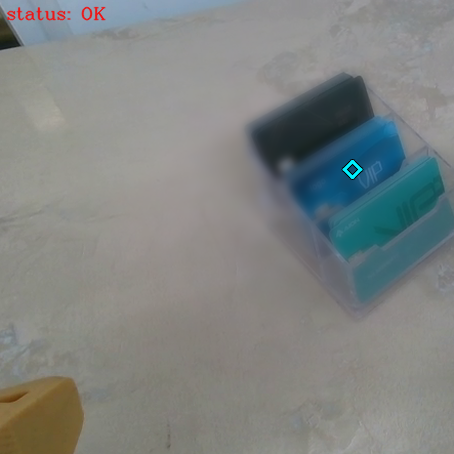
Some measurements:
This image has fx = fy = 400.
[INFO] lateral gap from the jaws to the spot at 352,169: right 2.0 in
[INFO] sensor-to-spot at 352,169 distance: 10.1 in
